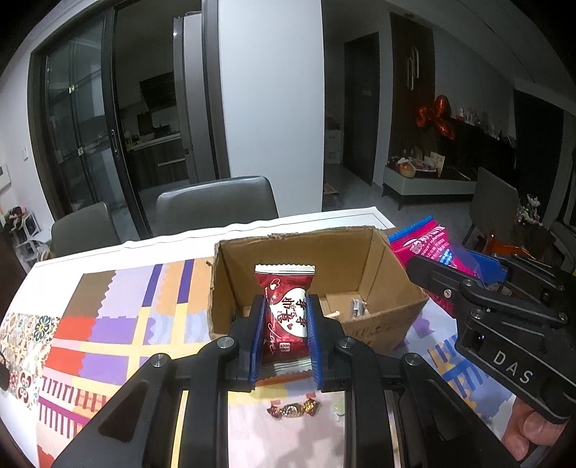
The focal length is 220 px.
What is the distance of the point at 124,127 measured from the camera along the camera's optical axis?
249.9 centimetres

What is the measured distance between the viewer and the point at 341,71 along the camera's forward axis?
8.349 feet

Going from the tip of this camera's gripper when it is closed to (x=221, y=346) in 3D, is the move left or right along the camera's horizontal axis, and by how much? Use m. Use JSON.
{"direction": "left", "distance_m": 0.024}

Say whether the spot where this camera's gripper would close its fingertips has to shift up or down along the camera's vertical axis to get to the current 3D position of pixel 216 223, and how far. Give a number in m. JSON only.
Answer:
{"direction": "up", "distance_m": 0.098}

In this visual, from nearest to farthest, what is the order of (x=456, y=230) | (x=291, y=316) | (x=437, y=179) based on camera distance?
(x=291, y=316) → (x=456, y=230) → (x=437, y=179)

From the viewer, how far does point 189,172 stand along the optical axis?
4.657 feet

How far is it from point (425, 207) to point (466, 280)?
2.678 m

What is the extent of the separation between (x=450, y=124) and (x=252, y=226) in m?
2.672

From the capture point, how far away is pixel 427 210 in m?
2.163

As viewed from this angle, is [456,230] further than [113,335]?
Yes

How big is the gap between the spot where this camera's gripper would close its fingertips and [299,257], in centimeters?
19.1

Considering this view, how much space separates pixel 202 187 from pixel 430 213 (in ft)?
7.914

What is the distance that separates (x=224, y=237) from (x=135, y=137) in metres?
3.515

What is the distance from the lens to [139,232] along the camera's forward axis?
1403mm

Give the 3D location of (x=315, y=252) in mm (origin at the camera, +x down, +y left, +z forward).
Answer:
(11, -43, 318)

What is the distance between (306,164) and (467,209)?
2494 mm

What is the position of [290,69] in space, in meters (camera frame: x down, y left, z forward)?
(-0.972, -0.030, 0.948)

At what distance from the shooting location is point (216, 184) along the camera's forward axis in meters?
0.617

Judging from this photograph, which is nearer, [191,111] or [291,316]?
[291,316]

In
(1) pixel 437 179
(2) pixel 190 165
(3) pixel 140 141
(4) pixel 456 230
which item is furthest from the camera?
(3) pixel 140 141

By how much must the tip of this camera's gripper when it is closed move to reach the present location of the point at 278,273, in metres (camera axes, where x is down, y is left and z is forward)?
(-0.019, 0.003, -0.008)

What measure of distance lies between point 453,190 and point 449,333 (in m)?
2.678

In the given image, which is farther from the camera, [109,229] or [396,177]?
[396,177]

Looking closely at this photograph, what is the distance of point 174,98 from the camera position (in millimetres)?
2465

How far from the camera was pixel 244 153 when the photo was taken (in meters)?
1.201

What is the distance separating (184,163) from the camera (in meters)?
2.841

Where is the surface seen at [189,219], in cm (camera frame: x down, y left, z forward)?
(-7.5, 28.4, 61.3)
